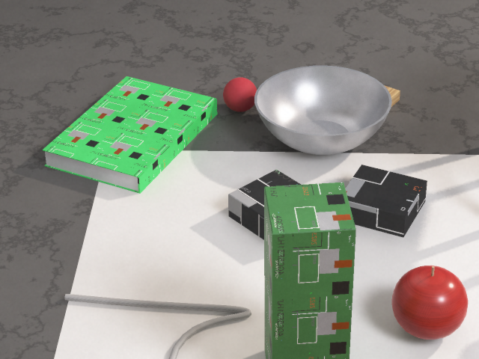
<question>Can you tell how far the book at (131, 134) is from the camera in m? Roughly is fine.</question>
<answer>1.4 m</answer>
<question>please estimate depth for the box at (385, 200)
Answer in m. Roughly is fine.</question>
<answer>1.3 m</answer>
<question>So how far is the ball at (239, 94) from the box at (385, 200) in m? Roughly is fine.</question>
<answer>0.3 m</answer>
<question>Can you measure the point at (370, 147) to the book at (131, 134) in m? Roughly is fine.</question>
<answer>0.3 m</answer>
